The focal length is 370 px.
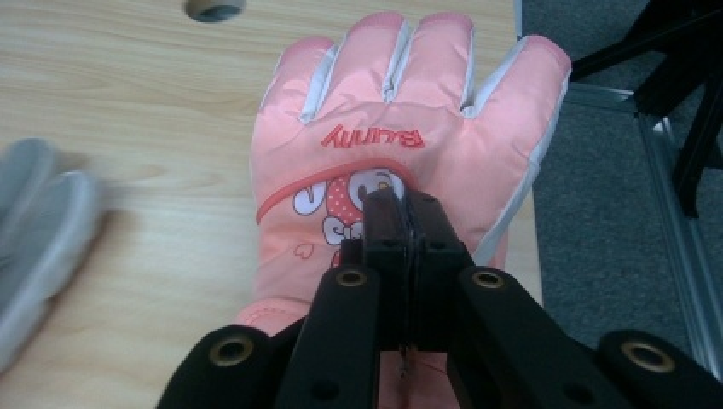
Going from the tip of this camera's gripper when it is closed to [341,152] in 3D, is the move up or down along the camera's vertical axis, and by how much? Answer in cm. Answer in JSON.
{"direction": "up", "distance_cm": 2.3}

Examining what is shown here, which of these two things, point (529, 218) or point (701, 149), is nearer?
point (529, 218)

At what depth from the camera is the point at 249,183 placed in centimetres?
22.3

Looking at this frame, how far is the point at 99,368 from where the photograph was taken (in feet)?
0.559

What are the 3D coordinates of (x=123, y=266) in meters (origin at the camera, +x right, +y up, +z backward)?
(-0.125, -0.033, -0.194)

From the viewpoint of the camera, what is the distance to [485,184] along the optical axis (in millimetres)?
116

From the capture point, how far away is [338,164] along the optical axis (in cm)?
11.6

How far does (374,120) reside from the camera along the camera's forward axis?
12.2cm

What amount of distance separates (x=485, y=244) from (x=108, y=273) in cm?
18.9

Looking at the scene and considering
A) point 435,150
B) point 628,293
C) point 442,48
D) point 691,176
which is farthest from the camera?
point 691,176

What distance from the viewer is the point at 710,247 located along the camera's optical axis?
35.34 inches

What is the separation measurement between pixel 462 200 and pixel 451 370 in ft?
0.177

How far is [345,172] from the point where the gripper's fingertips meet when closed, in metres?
0.021

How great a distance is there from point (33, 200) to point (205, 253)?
0.085 metres

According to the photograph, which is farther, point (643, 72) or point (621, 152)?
point (643, 72)

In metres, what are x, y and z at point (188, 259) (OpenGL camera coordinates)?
(-0.092, -0.030, -0.198)

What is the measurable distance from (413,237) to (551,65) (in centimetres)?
11.2

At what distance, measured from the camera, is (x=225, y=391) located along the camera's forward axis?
5.0cm

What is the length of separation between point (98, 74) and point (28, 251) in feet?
0.494

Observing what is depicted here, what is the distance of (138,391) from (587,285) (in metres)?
0.920

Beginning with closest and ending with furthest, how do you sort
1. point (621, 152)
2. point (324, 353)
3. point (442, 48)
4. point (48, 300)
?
1. point (324, 353)
2. point (442, 48)
3. point (48, 300)
4. point (621, 152)

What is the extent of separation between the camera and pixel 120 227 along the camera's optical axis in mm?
205

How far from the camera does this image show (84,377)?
0.169 metres

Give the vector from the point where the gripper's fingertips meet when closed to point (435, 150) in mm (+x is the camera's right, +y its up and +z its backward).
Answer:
(15, 23, -5)

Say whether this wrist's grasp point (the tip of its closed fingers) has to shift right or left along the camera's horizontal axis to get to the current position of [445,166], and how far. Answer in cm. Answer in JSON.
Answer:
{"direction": "right", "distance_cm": 1.9}

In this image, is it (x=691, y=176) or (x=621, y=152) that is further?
(x=621, y=152)

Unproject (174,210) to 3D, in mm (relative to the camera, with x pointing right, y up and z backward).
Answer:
(-106, -4, -211)
